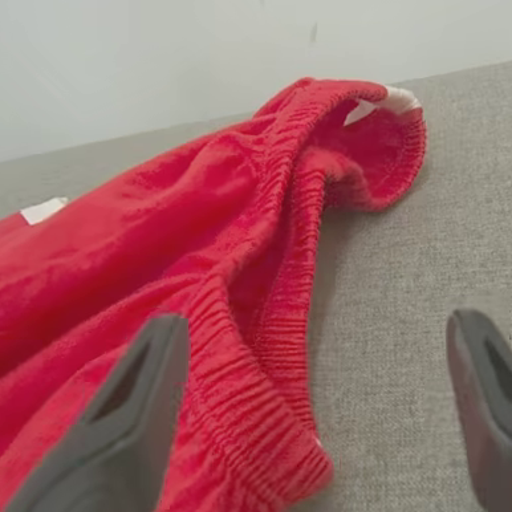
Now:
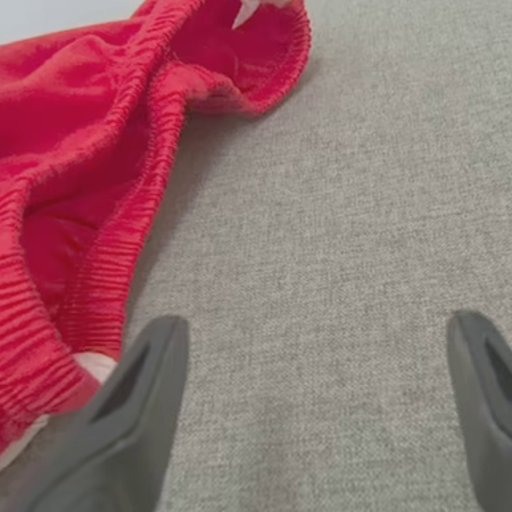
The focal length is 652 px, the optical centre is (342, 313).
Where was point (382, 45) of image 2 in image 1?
[491, 156]
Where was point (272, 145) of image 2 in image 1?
[390, 255]
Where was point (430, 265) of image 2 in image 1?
out of view
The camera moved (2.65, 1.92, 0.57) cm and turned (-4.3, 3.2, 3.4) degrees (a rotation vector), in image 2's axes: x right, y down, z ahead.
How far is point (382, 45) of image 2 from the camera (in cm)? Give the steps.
Match in image 1: (491, 156)
Lens distortion: small
Corrected for the turn = (491, 156) rotated by (4.3, -3.2, -3.4) degrees = (445, 98)
Parallax in x = 445 - 382 = 63 px
Pixels from centre = 445 - 342 = 103 px
Depth = (focal length · move right - pixels from centre · move ahead) / parallax = (652 · 2.65 - 103 · 0.57) / 63 = (1727.8 - 58.71) / 63 = 1669.09 / 63 = 26.5 cm
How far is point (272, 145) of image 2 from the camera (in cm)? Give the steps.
Match in image 1: (390, 255)
Lens distortion: small
Corrected for the turn = (390, 255) rotated by (4.3, -3.2, -3.4) degrees = (349, 204)
Parallax in x = 349 - 272 = 77 px
Pixels from centre = 349 - 342 = 7 px
Depth = (focal length · move right - pixels from centre · move ahead) / parallax = (652 · 2.65 - 7 · 0.57) / 77 = (1727.8 - 3.99) / 77 = 1723.81 / 77 = 22.4 cm
